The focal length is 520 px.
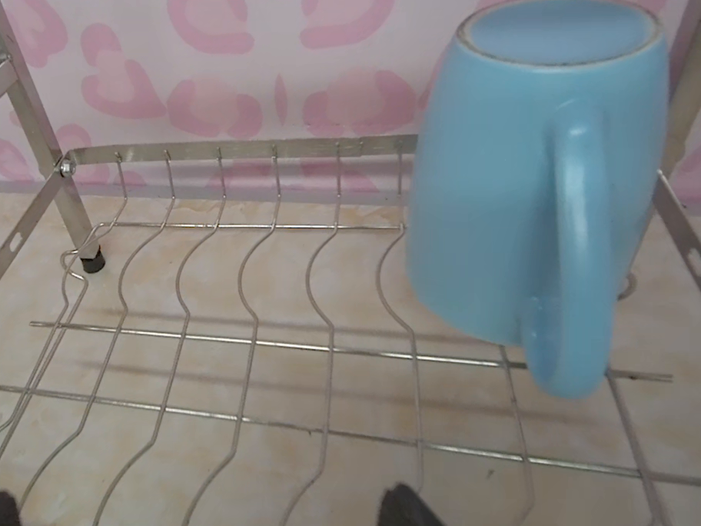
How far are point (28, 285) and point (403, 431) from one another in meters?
0.258

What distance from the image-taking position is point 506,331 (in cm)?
22.8

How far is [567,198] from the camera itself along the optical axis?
178 millimetres

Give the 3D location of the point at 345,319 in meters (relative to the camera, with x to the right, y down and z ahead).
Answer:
(-0.006, 0.030, 0.312)

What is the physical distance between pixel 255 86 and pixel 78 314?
0.644ft

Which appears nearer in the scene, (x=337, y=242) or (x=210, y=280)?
(x=210, y=280)

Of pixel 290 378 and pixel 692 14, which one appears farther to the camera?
pixel 290 378

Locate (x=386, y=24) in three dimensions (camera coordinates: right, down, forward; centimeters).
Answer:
(2.0, -14.1, 33.8)

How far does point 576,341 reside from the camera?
0.602ft

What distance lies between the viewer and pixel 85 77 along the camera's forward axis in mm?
363

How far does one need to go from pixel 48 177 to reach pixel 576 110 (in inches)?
10.05

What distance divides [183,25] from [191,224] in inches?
5.24

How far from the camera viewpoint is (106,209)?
1.231 feet

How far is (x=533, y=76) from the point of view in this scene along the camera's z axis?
18.0 cm

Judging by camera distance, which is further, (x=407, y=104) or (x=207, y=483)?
(x=407, y=104)

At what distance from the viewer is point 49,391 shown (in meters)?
0.269

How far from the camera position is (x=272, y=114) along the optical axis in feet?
1.250

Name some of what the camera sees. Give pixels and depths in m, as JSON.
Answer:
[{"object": "blue mug", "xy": [529, 192], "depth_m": 0.193}]
